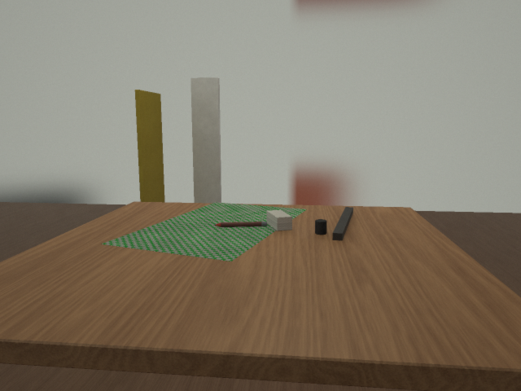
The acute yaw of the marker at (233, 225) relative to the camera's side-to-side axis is 5°.
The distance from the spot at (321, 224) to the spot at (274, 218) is 0.107 metres.
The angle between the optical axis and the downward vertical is 80°.
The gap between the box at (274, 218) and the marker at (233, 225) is 0.007 metres.
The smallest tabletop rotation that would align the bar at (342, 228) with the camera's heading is 17°.
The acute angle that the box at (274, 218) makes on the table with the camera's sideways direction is 73°.
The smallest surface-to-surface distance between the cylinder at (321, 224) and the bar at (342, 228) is 0.018 metres.
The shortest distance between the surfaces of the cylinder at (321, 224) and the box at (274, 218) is 0.054 metres.
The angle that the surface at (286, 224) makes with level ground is 90°.
